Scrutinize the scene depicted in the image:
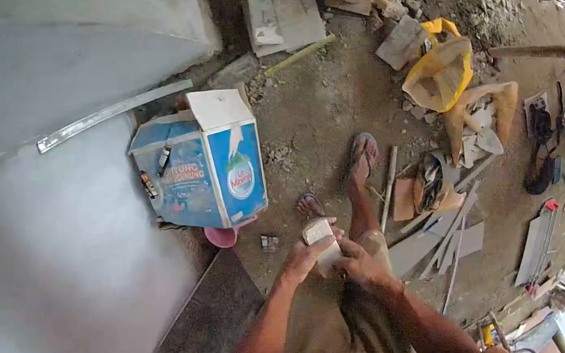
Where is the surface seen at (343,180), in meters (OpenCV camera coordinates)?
(0.245, 0.016, 0.999)

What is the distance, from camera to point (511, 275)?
1014 millimetres

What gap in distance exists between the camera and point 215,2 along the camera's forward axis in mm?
768

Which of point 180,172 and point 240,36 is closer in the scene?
point 180,172

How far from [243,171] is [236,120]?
0.167 meters

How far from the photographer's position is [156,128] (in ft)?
2.543

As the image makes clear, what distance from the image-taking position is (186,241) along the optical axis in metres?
0.997

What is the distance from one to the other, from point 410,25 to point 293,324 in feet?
3.130

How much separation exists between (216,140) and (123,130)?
45.6cm

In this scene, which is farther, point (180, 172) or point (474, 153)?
point (474, 153)

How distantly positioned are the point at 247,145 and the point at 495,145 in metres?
0.978

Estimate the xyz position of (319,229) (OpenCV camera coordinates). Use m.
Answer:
(0.074, 0.108, 0.499)

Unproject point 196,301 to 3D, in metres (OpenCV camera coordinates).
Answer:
(-0.356, 0.509, 0.888)

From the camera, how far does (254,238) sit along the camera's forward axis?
1147 mm

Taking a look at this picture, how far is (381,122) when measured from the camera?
870 millimetres

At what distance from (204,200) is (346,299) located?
484mm

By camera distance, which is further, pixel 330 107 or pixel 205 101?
pixel 330 107

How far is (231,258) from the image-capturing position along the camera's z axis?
1128 mm

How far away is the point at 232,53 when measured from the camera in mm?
870

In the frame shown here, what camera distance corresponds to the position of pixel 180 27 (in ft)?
1.550

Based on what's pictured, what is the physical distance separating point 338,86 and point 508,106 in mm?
719
